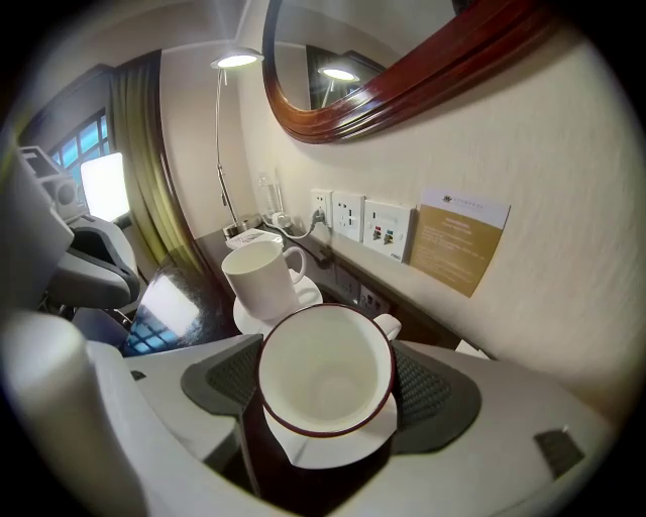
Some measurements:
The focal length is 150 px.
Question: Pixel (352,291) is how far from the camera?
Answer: 0.266 metres.

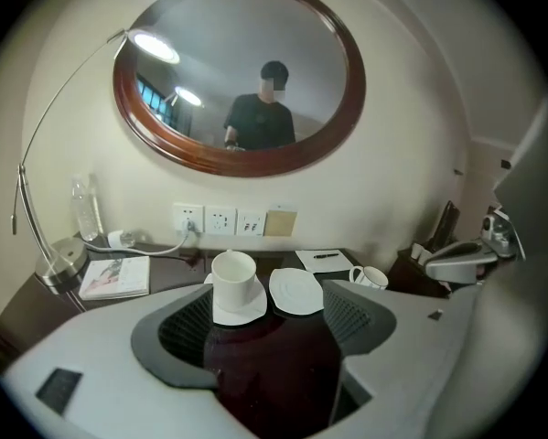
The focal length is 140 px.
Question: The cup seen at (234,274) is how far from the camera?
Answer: 0.265 metres.

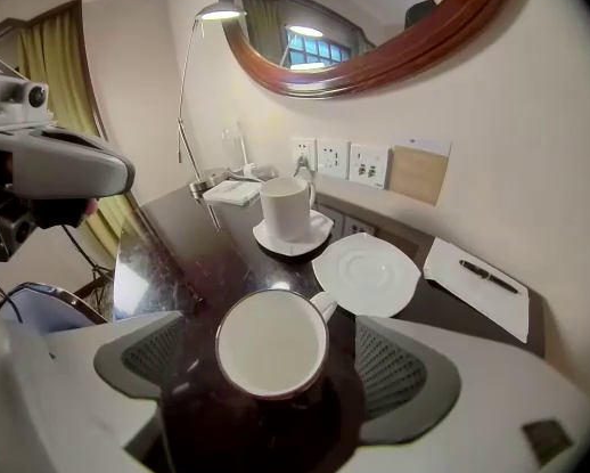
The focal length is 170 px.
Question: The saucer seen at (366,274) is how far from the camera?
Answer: 0.245 metres.

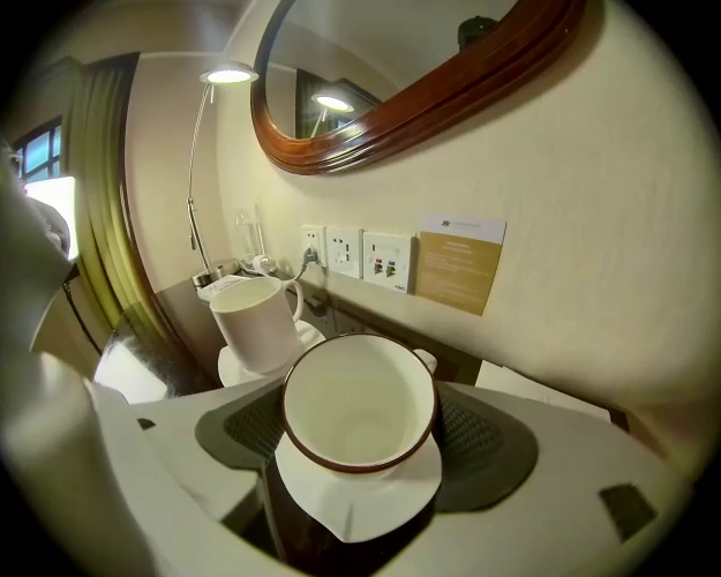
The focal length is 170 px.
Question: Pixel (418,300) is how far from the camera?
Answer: 0.256 metres.

